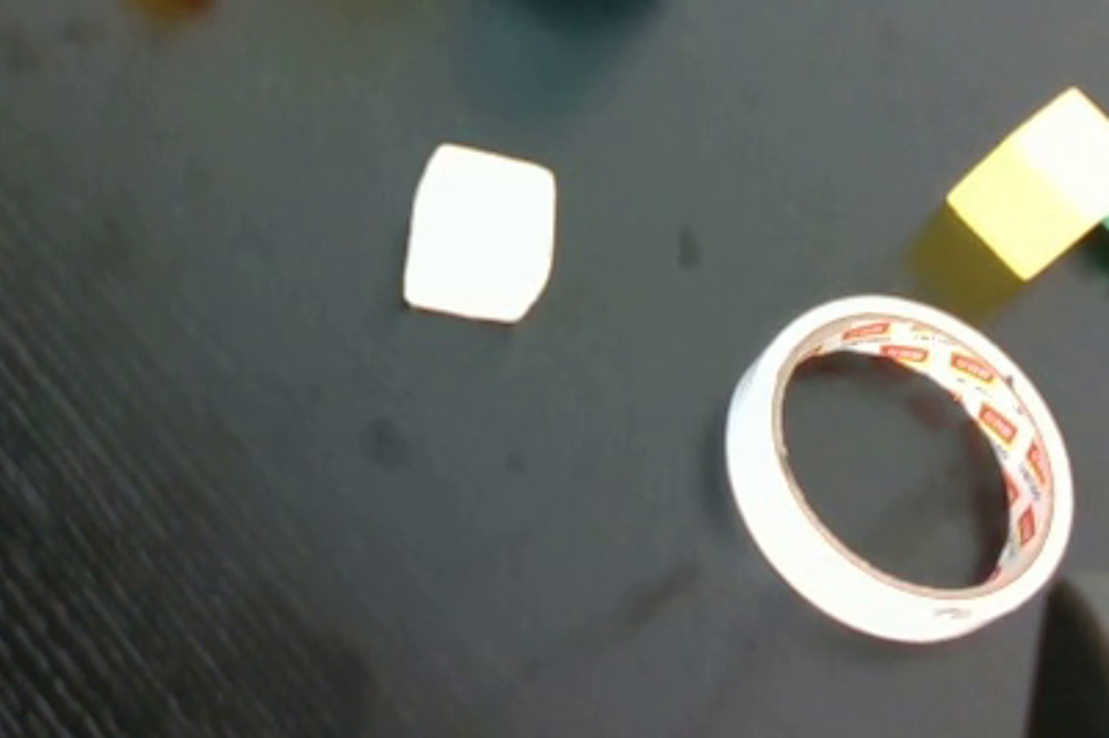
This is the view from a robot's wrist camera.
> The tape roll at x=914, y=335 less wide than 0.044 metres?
no
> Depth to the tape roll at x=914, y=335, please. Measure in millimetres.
Estimated at 479 millimetres.
